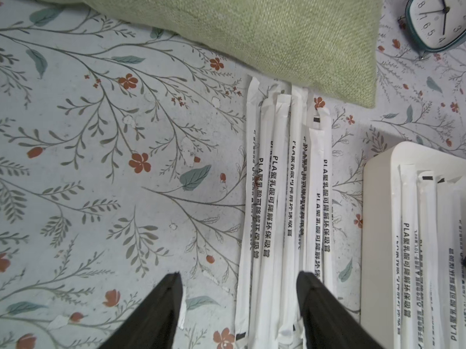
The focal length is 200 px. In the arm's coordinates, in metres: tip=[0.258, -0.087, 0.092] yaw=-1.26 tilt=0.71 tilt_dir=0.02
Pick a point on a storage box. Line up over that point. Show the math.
Storage box: pixel (381, 169)
Where the gripper would land: (222, 252)
Gap right in the picture ≈ 0.162 m
Gap up in the picture ≈ 0.072 m
Picture right, in the arm's axes = (cos(yaw), sin(yaw)) = (cos(-1.26), sin(-1.26)) = (0.306, -0.952)
Picture up, in the arm's axes = (-sin(yaw), cos(yaw)) = (0.952, 0.306)
Move = gap right × picture right + gap up × picture up = 0.162 × (0.306, -0.952) + 0.072 × (0.952, 0.306) = (0.118, -0.132) m
New position = tip + move = (0.258, -0.087) + (0.118, -0.132) = (0.376, -0.219) m
Distance to move = √(0.118² + (-0.132)²) = 0.177 m
Lined up before the move (within 0.02 m)? 0.177 ≥ 0.02, so no
